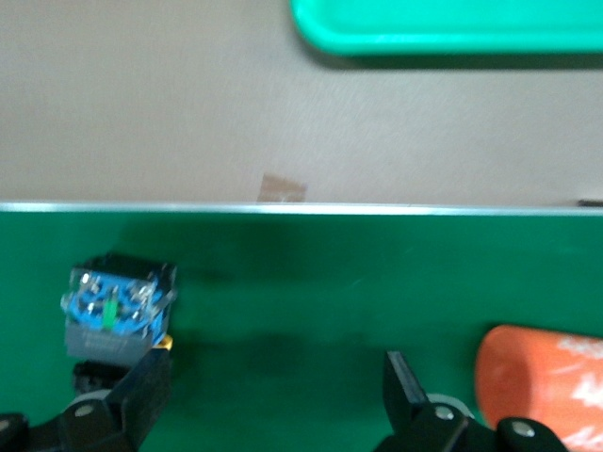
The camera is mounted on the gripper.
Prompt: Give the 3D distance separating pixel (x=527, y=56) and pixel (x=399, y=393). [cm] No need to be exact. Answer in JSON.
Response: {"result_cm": 21}

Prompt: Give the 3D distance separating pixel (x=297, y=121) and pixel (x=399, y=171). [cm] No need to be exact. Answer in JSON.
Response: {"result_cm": 7}

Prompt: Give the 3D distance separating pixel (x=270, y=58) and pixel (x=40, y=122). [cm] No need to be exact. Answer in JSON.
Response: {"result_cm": 15}

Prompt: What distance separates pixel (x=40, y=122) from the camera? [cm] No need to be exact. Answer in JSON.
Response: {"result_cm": 23}

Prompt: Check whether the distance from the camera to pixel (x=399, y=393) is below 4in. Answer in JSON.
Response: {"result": false}

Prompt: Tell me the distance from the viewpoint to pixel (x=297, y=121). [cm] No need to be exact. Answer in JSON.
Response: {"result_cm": 23}

